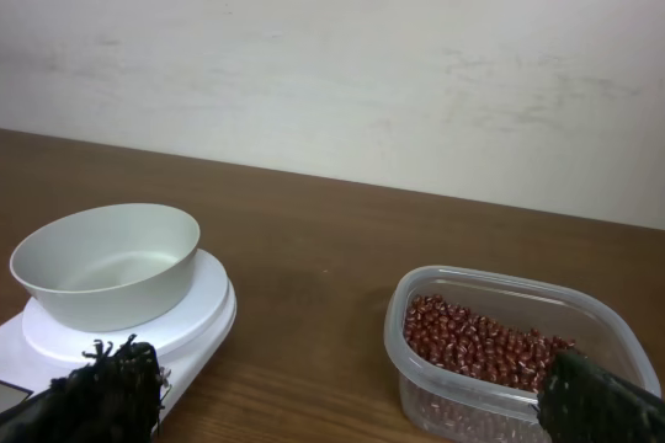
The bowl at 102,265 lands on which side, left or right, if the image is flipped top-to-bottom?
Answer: Left.
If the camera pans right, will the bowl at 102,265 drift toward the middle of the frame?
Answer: No.
